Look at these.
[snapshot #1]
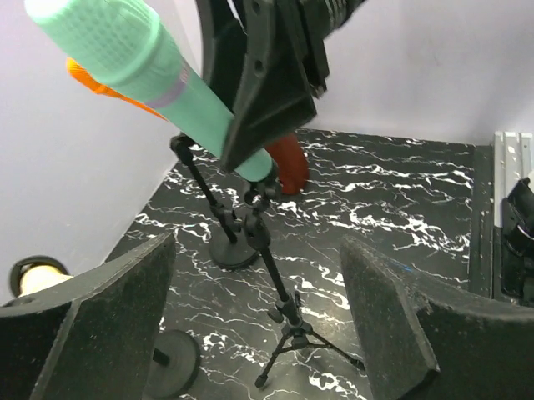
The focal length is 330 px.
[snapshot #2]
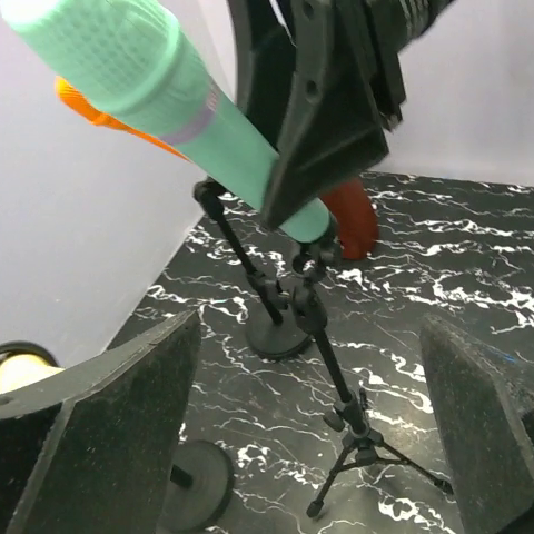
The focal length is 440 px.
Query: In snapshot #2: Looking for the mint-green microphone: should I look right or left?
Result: left
